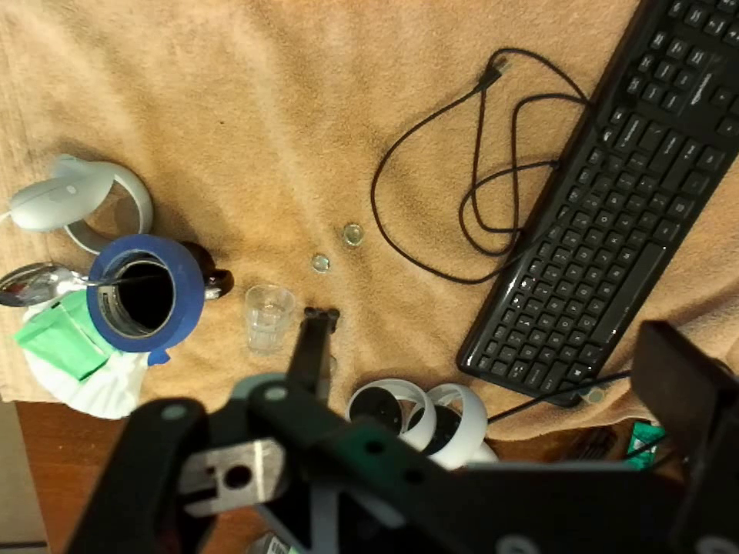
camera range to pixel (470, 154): 0.53 m
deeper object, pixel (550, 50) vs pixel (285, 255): pixel (285, 255)
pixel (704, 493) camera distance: 0.08 m
